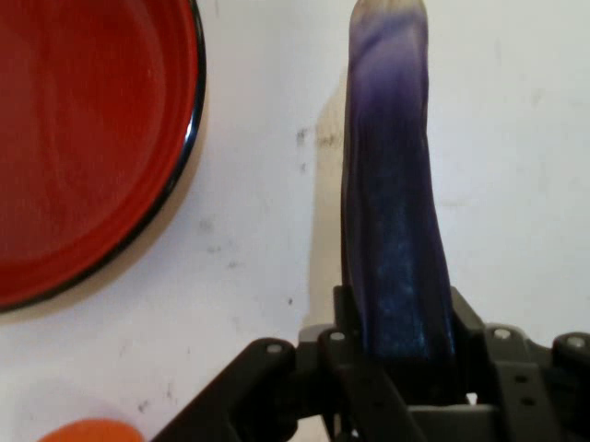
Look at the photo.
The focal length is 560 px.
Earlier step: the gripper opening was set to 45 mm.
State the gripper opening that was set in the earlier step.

45 mm

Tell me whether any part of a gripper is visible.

Yes, it is.

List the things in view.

A red dish with a dark rim, a long purple eggplant-like object, a black gripper, part of an orange object and a white surface are in view.

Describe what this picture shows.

A black gripper is at or around a long dark purple object that looks like an eggplant, above a scuffed white surface with a red dish and part of an orange object nearby.

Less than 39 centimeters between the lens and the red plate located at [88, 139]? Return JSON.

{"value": true}

